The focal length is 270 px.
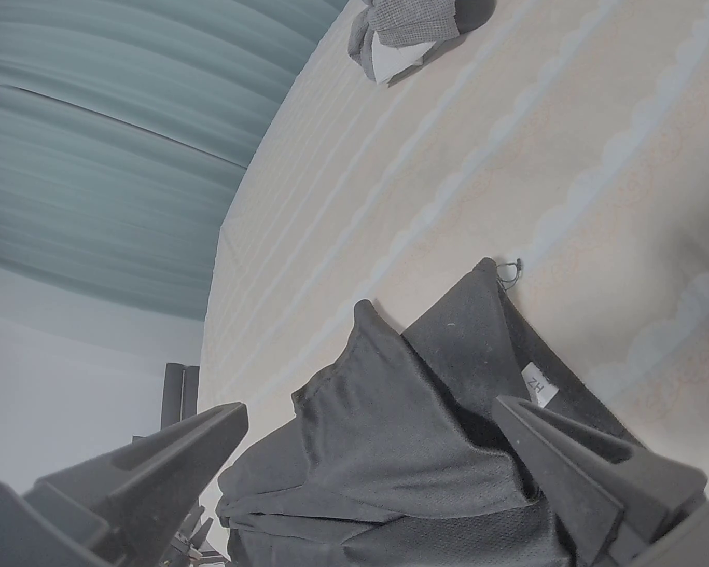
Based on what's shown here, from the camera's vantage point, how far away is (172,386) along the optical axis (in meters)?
1.863

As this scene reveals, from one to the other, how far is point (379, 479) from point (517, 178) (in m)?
0.212

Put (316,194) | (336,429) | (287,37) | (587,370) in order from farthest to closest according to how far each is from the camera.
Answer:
(287,37) → (316,194) → (336,429) → (587,370)

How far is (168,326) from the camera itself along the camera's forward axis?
88.25 inches

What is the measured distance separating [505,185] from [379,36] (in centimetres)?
22.2

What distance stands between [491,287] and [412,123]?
0.190 meters

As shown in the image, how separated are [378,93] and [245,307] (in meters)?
0.474

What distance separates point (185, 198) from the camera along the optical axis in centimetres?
146.6

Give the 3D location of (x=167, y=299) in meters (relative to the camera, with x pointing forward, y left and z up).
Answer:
(2.095, 1.652, -0.155)

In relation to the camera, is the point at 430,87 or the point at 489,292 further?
the point at 430,87

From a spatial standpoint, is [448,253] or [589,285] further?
[448,253]

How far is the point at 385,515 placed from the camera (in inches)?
5.79

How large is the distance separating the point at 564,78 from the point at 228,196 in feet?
5.725

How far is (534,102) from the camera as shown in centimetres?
13.4

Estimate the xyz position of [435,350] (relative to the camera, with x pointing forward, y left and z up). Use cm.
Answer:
(15.1, -4.7, -3.9)

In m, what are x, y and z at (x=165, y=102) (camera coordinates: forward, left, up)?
(1.019, 0.967, 0.900)

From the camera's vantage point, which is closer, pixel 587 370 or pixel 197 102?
pixel 587 370

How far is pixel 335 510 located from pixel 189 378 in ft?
7.641

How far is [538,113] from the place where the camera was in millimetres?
131

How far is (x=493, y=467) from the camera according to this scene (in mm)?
100

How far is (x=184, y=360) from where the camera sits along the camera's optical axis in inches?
86.10

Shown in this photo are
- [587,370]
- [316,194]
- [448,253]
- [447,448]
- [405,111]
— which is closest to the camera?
[587,370]

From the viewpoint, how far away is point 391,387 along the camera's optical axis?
0.576 feet
